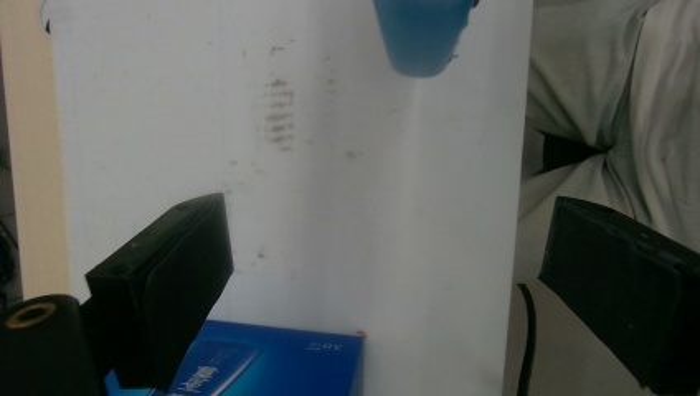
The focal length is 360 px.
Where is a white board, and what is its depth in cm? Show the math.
Position in the image: (241, 98)
Opposite edges: (66, 197), (517, 197)
Span in the image = 517 - 66 = 451 px
Actual span ≈ 49.7 cm
Distance = focal length * actual span / span in the image = 360 * 49.7 / 451 = 39.7 cm
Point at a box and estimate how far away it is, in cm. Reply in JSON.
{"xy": [246, 358], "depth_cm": 33.6}
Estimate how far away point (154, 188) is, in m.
0.398
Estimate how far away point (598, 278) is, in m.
0.076
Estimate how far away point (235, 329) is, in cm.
38.7
